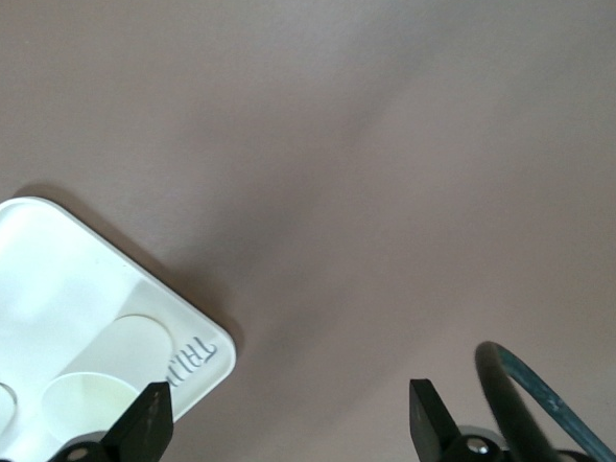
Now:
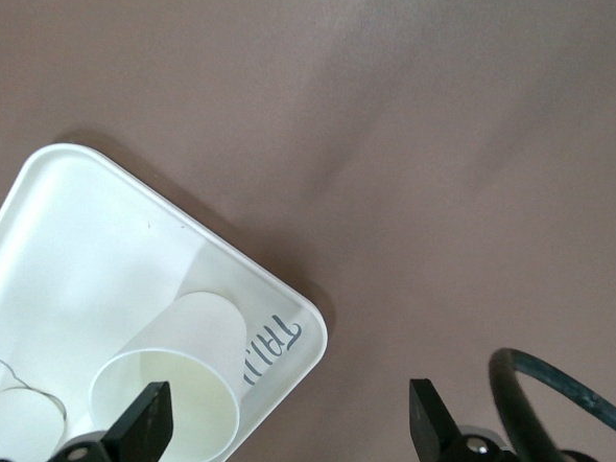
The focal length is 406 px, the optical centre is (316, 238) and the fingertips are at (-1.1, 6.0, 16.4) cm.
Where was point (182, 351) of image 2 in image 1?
[113, 375]
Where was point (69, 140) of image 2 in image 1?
[31, 193]
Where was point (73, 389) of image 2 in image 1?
[24, 381]
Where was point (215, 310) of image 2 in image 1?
[145, 334]
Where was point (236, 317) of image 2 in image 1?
[163, 338]
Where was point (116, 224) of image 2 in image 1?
[68, 258]
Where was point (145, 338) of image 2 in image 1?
[88, 358]
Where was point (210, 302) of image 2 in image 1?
[142, 327]
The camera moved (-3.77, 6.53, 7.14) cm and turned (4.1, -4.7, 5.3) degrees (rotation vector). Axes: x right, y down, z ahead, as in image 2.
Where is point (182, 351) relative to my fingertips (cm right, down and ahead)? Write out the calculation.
Same point in image 1: (113, 375)
Lens distortion: small
With the camera's turn undone = (113, 375) rotated by (-4.1, 4.7, -5.3) degrees = (163, 419)
Disparity in y = 419 - 351 = 68 px
Pixels from centre = 419 - 238 = 181 px
Depth = (focal length * move down - pixels from centre * move ahead) / disparity = (406 * 6.53 - 181 * 7.14) / 68 = (2651.18 - 1292.34) / 68 = 1358.84 / 68 = 20.0 cm
Right of the camera = (x - centre x) * depth / focal length = (182 - 316) * 20.0 / 406 = -6.6 cm
Down from the camera = (y - centre y) * depth / focal length = (351 - 238) * 20.0 / 406 = 5.6 cm
Offset = (right, down, depth) - fingertips = (-6.6, 5.6, 20.0) - (-1.1, 6.0, 16.4) = (-5.5, -0.4, 3.6) cm
Would closing now pinch that exact spot? no
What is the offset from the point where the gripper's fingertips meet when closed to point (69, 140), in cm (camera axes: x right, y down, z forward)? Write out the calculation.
Same point in image 1: (31, 193)
Lens distortion: small
With the camera's turn undone = (31, 193) rotated by (-4.1, 4.7, -5.3) degrees = (77, 247)
Disparity in y = 247 - 140 = 107 px
Pixels from centre = 247 - 238 = 9 px
Depth = (focal length * move down - pixels from centre * move ahead) / disparity = (406 * 6.53 - 9 * 7.14) / 107 = (2651.18 - 64.26) / 107 = 2586.92 / 107 = 24.2 cm
Right of the camera: about -14.9 cm
Down from the camera: about -5.9 cm
Offset = (right, down, depth) - fingertips = (-14.9, -5.9, 24.2) - (-1.1, 6.0, 16.4) = (-13.8, -11.9, 7.8) cm
Would closing now pinch that exact spot? no
